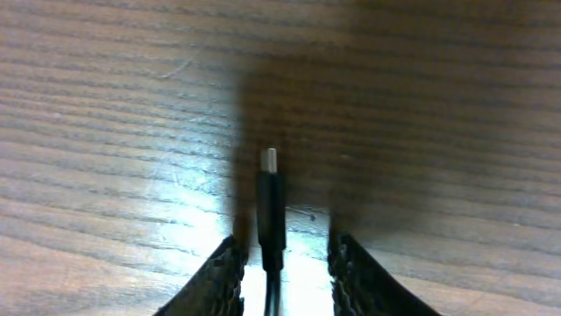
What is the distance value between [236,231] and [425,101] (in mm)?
72

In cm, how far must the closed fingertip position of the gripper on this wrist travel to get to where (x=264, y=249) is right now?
0.6

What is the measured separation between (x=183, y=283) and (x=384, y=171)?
0.084 metres

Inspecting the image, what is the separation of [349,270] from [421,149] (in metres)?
0.041

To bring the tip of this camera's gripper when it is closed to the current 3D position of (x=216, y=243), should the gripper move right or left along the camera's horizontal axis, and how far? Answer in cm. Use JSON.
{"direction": "left", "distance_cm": 2.2}

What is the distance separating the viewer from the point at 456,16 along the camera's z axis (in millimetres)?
73

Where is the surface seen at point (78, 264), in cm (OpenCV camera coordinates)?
(-7.7, 4.2, 10.9)

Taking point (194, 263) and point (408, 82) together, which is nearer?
point (408, 82)

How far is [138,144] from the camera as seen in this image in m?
0.091

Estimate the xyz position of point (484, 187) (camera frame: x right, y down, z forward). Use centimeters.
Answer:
(6.3, 0.9, 8.6)

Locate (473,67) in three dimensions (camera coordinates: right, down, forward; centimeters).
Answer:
(5.3, -2.4, 7.7)

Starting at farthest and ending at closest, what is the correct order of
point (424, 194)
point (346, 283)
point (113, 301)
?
point (113, 301), point (424, 194), point (346, 283)

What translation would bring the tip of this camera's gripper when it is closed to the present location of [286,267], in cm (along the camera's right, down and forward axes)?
(0.3, 0.4, 0.6)

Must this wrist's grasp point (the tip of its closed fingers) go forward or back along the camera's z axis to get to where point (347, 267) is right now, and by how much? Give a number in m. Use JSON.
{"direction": "back", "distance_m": 0.017}

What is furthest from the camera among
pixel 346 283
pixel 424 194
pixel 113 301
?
pixel 113 301

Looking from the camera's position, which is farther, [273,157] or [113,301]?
[113,301]

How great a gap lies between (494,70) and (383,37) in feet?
0.104

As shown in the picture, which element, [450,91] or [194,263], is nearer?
[450,91]

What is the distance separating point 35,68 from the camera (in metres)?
0.086

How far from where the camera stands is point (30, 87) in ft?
0.289

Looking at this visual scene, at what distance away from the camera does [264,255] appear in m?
0.099

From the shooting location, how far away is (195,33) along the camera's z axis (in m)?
0.080

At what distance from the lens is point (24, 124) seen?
9.2cm

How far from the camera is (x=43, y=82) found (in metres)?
0.087

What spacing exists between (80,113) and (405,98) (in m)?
0.100

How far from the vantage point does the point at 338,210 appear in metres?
0.093

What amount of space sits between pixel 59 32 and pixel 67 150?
0.121ft
